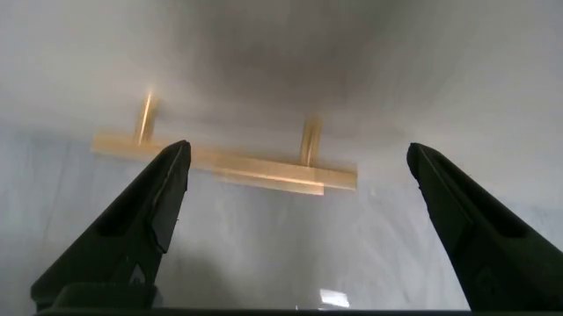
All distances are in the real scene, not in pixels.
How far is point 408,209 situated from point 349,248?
13.7 cm

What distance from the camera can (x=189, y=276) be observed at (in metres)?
0.554

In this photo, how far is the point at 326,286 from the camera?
0.540m

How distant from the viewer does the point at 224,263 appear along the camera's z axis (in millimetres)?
557

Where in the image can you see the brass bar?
(237, 167)

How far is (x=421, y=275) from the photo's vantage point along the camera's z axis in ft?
1.753

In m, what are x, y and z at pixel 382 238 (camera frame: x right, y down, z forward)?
(0.193, 0.156, 0.547)

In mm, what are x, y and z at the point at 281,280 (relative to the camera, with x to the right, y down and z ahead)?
(2, 236, 546)

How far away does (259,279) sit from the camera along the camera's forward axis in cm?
54.9

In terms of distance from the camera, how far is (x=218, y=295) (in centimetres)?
55.3

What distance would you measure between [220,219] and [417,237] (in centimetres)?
37.7

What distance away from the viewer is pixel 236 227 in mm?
555

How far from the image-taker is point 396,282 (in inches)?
21.03

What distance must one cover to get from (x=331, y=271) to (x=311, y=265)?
0.125ft

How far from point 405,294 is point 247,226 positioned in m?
0.319
